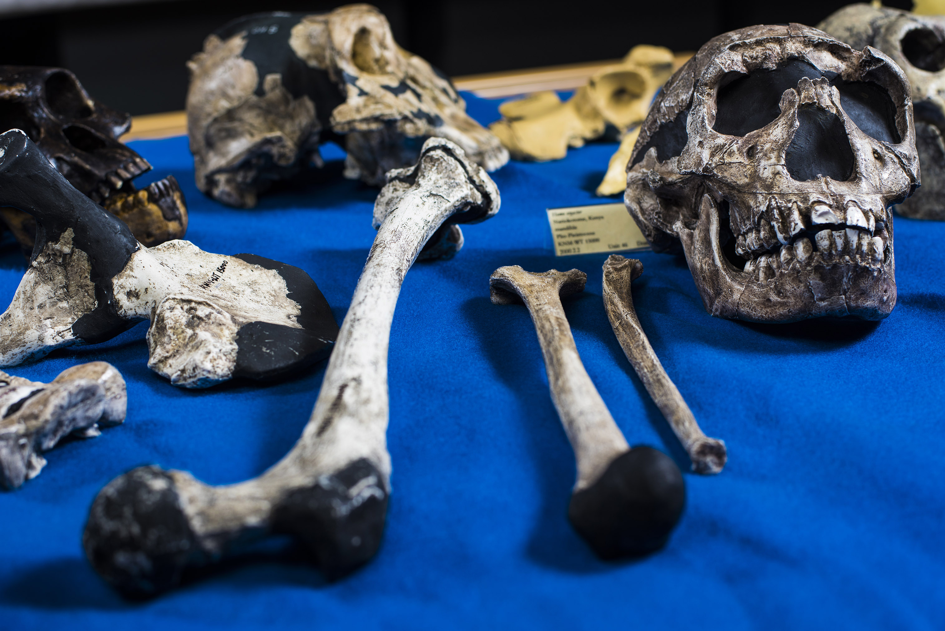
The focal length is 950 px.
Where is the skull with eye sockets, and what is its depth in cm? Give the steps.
Position in the image: (778, 174)
Opposite edges: (758, 27), (800, 319)
Size in pixels = √((800 − 758)² + (319 − 27)²) = 295 px
True size ≈ 16.5 cm
Depth = focal length × true size / size in pixels = 950 × 16.5 / 295 = 53.1 cm
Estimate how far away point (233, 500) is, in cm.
38.4
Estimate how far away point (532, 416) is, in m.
0.49
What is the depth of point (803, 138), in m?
0.52
